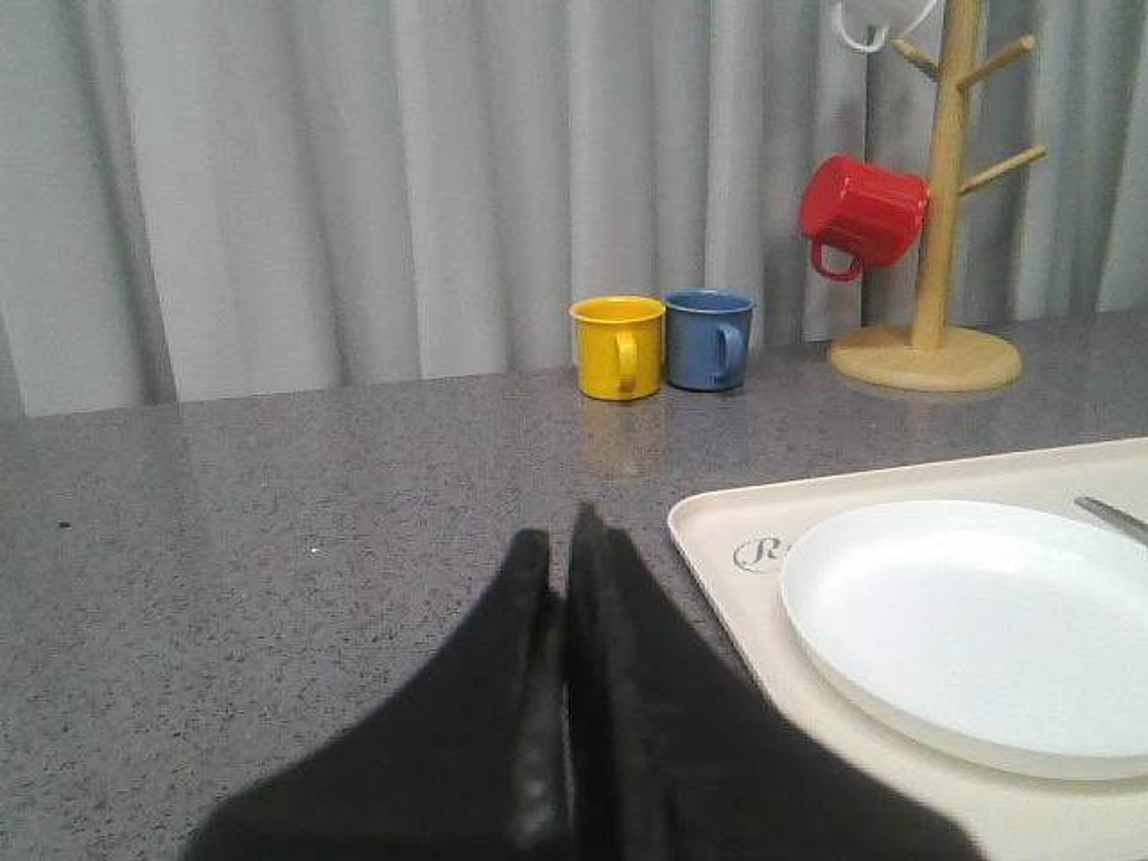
(1) Would a robot that picked up the plate near (x=982, y=626) and carried it to the red mug near (x=863, y=207) need to move it farther from the camera or closer to the camera?
Solution: Farther
(2) Toward the wooden mug tree: must the blue mug near (x=707, y=321) shift left or right in the frame?
Solution: Right
(3) Quick one: is the plate near (x=982, y=626) farther from the lens than the yellow mug near (x=619, y=327), or closer?
Solution: Closer
(4) The yellow mug near (x=619, y=327) needs to end up where the wooden mug tree near (x=930, y=354) is; how far left/right, up/down and forward/back should it go by the camera's axes?
Solution: Right: 26.0 cm, down: 1.8 cm, forward: 6.8 cm
(5) In the image, to move the plate near (x=982, y=626) to the red mug near (x=863, y=207), is the direction down or up?
Solution: Up
